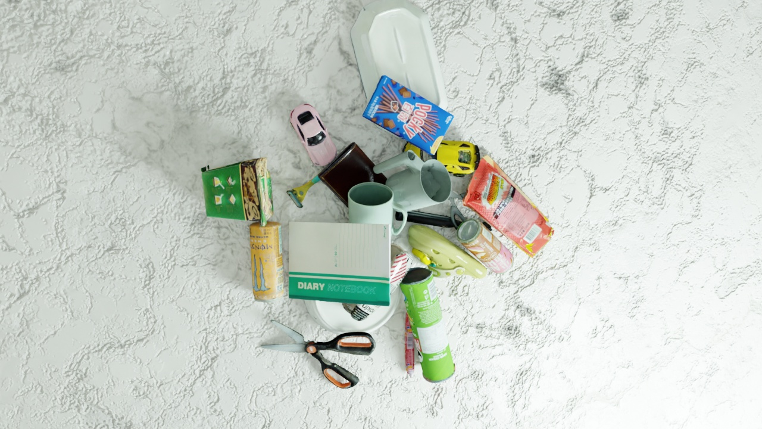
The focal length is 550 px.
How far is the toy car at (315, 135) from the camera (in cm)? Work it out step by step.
Edge pixels: (297, 106), (329, 163)
Physical size ≈ 12.2 cm
Apparent size = √((329 - 297)² + (163 - 106)²) = 65 px
Distance = focal length · physical size / apparent size = 550 · 12.2 / 65 = 103.2 cm
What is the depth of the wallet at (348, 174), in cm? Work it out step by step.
Edge pixels: (348, 144), (383, 183)
Physical size ≈ 10.1 cm
Apparent size = √((383 - 348)² + (183 - 144)²) = 52 px
Distance = focal length · physical size / apparent size = 550 · 10.1 / 52 = 106.8 cm
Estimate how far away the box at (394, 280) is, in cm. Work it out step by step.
Edge pixels: (406, 253), (351, 317)
Physical size ≈ 16.2 cm
Apparent size = √((406 - 351)² + (317 - 253)²) = 84 px
Distance = focal length · physical size / apparent size = 550 · 16.2 / 84 = 106.1 cm
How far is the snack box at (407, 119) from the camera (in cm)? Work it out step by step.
Edge pixels: (372, 94), (444, 135)
Physical size ≈ 15.5 cm
Apparent size = √((444 - 372)² + (135 - 94)²) = 83 px
Distance = focal length · physical size / apparent size = 550 · 15.5 / 83 = 102.7 cm
